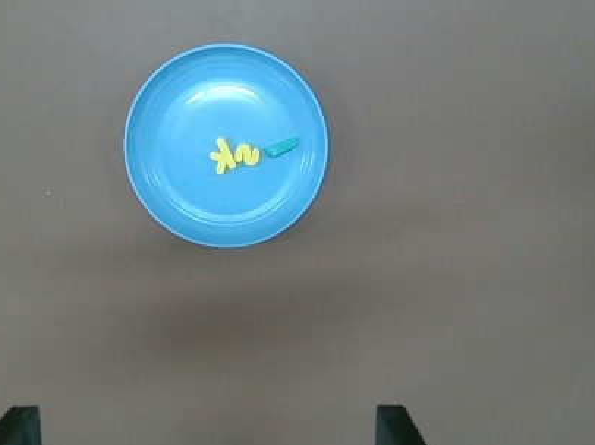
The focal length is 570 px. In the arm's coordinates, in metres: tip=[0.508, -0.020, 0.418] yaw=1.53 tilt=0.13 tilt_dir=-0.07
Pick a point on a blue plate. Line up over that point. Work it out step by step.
Blue plate: at (227, 128)
Where the gripper would land: (237, 176)
Error right in the image ≈ -0.008 m
Error up in the image ≈ 0.048 m
Image right, in the arm's axes = (cos(yaw), sin(yaw)) = (cos(1.53), sin(1.53)) = (0.041, 0.999)
Image up, in the arm's axes = (-sin(yaw), cos(yaw)) = (-0.999, 0.041)
Move = error right * image right + error up * image up = -0.008 * (0.041, 0.999) + 0.048 * (-0.999, 0.041) = (-0.048, -0.006) m
Goal = tip + move = (0.508, -0.020) + (-0.048, -0.006) = (0.460, -0.026) m
Length of the move = sqrt((-0.048)^2 + (-0.006)^2) = 0.048 m
Lined up before the move (within 0.02 m)? 0.048 >= 0.02, so no
